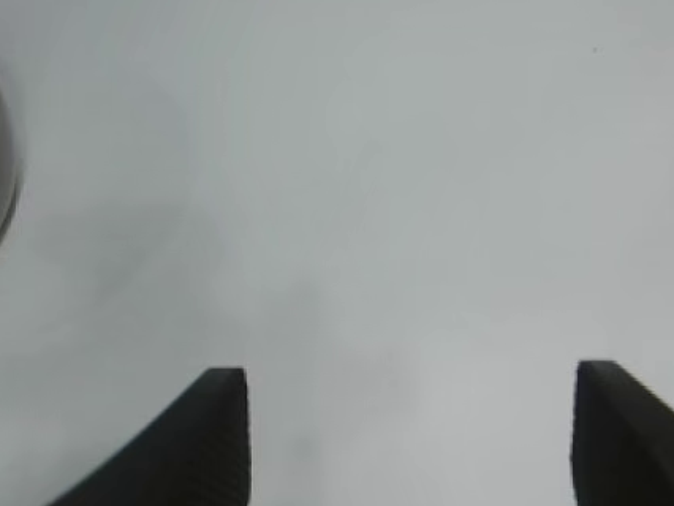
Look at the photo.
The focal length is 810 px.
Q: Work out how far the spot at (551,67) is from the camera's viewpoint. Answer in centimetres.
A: 47.3 cm
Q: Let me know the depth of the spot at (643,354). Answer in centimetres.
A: 34.7 cm
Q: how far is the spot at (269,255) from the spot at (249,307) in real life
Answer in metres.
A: 0.032 m
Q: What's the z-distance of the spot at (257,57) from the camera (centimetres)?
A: 51.3 cm
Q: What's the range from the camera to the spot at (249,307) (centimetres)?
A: 39.0 cm
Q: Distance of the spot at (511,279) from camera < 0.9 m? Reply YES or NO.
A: YES
